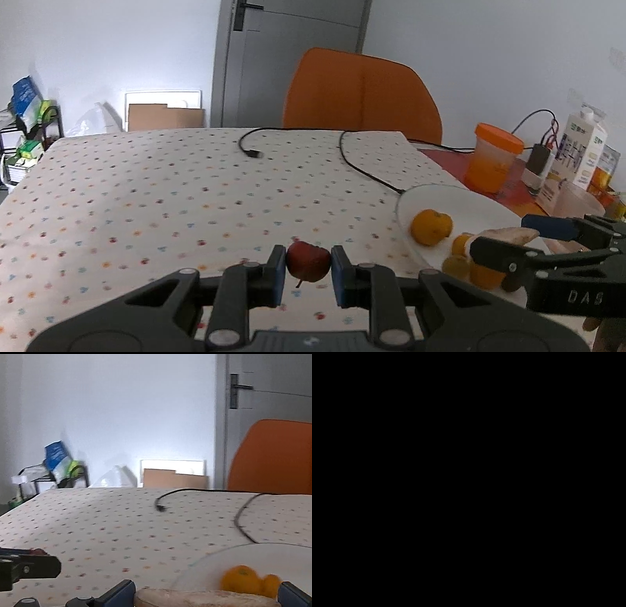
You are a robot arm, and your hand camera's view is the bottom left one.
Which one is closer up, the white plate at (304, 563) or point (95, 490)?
white plate at (304, 563)

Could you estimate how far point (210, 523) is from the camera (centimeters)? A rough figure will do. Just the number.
40

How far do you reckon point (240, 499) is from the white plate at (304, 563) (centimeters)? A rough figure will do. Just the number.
26

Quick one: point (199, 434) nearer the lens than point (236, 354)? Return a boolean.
False

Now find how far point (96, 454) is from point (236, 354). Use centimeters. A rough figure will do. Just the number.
122

